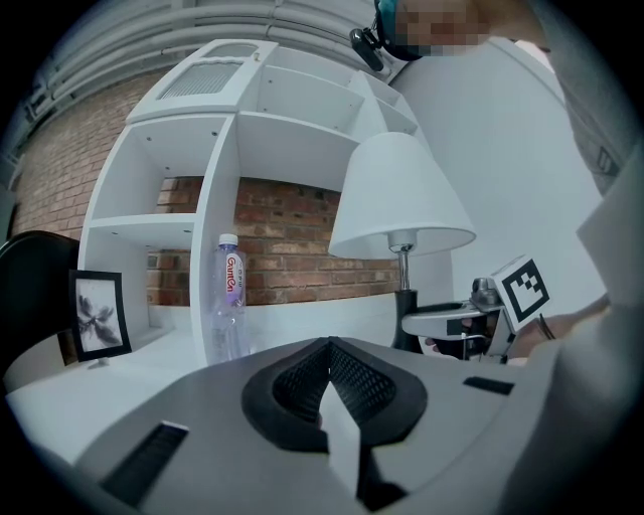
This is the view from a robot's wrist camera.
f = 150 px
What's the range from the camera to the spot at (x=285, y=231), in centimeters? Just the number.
54.0

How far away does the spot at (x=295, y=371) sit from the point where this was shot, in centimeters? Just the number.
6.5

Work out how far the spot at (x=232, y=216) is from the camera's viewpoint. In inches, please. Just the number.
15.1

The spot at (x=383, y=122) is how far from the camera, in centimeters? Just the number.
37.9

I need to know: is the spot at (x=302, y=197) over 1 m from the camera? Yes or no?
No.

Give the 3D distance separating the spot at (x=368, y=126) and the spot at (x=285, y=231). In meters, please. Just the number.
0.482

